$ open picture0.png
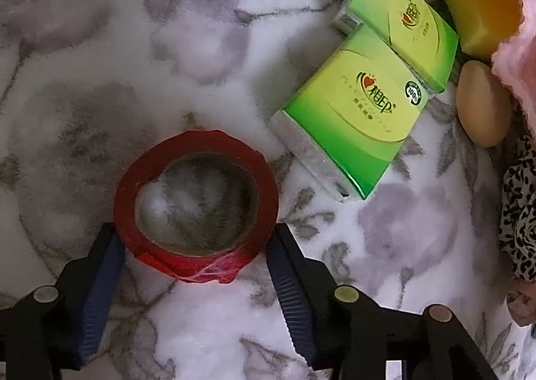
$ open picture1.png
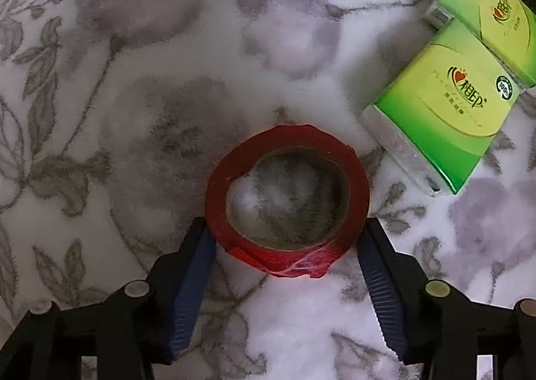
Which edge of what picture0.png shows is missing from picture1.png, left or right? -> Right.
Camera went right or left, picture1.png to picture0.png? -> Right.
